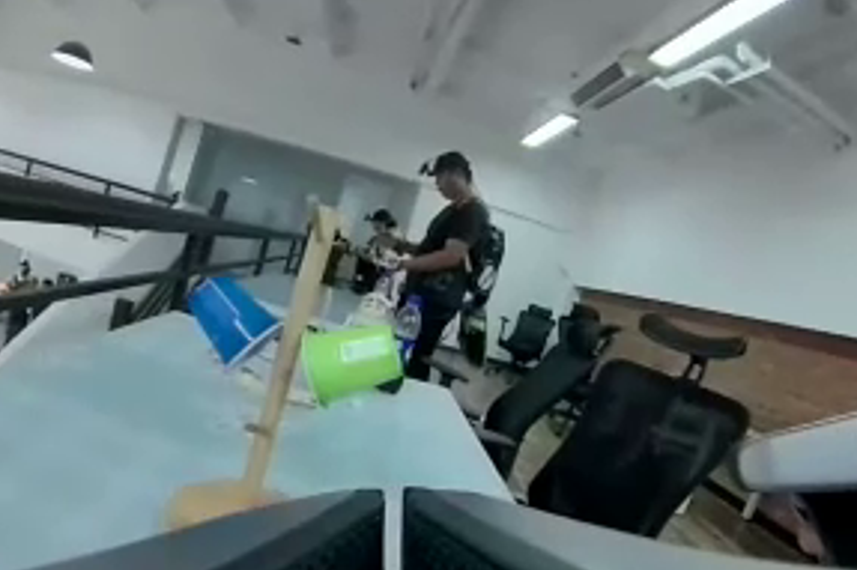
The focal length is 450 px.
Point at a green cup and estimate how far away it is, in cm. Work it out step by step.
Position in the image: (353, 359)
Edges: (304, 374), (394, 342)
Size in pixels = √((394 − 304)² + (374 − 342)²) = 96 px
Physical size ≈ 8.4 cm
Depth = focal length × physical size / size in pixels = 450 × 8.4 / 96 = 39.4 cm
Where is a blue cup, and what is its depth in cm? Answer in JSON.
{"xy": [234, 323], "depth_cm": 39.8}
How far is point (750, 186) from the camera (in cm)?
346.4
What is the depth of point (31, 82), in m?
5.101
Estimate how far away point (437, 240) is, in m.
2.577
